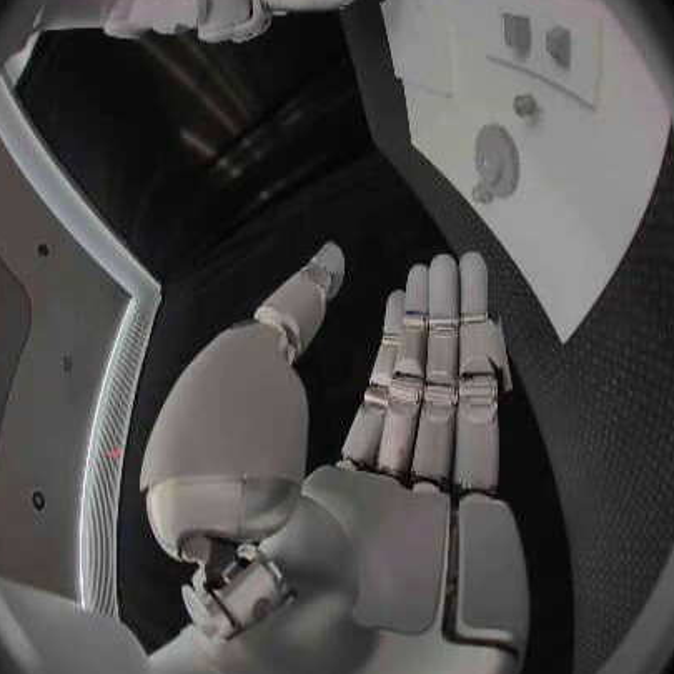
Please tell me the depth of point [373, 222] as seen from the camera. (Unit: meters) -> 0.942
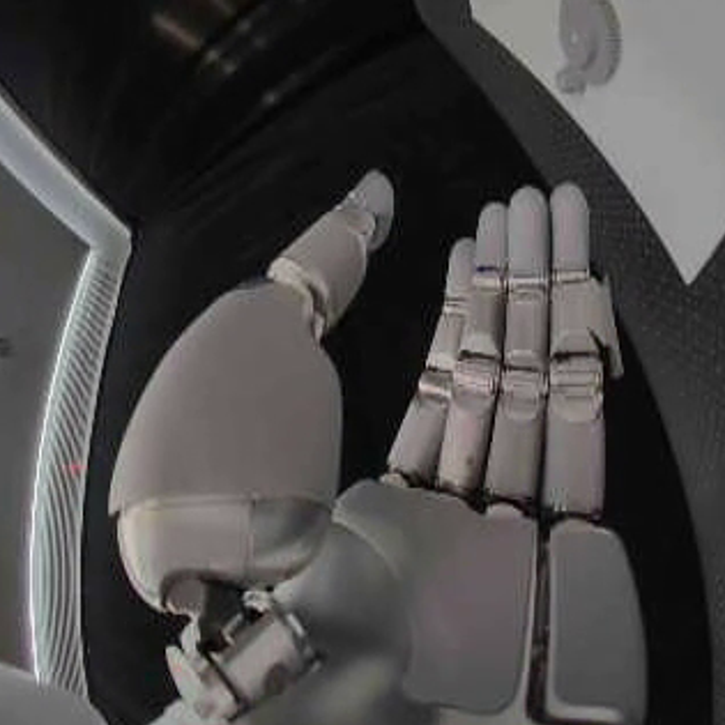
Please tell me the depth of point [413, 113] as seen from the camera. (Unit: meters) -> 0.877
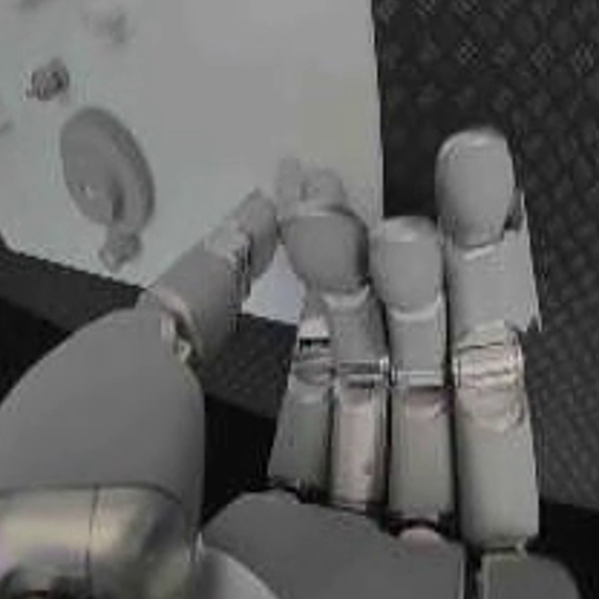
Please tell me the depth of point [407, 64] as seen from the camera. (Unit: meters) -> 0.113
